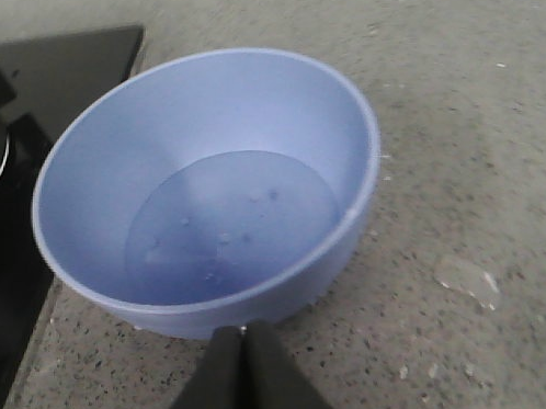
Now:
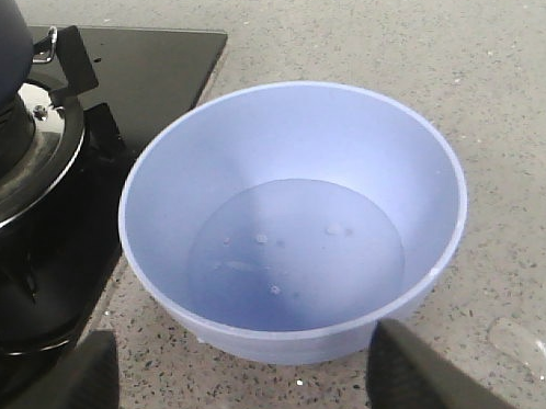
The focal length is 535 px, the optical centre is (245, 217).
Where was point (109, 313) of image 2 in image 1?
[53, 320]
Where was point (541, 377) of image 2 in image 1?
[490, 307]
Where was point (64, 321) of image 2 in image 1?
[7, 338]
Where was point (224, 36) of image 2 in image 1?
[140, 29]
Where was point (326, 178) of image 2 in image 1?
[253, 147]
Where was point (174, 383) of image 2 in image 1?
[127, 378]
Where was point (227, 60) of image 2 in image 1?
[147, 52]
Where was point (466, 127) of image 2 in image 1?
[388, 75]
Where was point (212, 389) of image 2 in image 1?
[166, 378]
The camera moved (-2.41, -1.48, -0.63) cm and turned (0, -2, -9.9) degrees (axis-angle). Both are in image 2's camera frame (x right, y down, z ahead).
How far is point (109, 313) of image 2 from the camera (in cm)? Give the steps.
Match in image 1: (53, 320)
Lens distortion: small
Without the rotation = (53, 320) rotated by (0, 2, 9.9) degrees = (59, 286)
Disparity in x = 59 − 109 = -50 px
Pixels from centre = 59 − 245 = -186 px
Depth = (focal length × move right − pixels from centre × move ahead) / disparity = (535 × (-2.41) − (-186) × (-0.63)) / (-50) = (-1289.35 − 117.18) / (-50) = -1406.53 / (-50) = 28.1 cm
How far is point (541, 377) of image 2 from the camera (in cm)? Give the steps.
Match in image 1: (490, 307)
Lens distortion: small
Without the rotation = (490, 307) rotated by (0, 2, 9.9) degrees = (493, 352)
Disparity in x = 493 − 541 = -48 px
Pixels from centre = 493 − 245 = 248 px
Depth = (focal length × move right − pixels from centre × move ahead) / disparity = (535 × (-2.41) − 248 × (-0.63)) / (-48) = (-1289.35 − (-156.24)) / (-48) = -1133.11 / (-48) = 23.6 cm
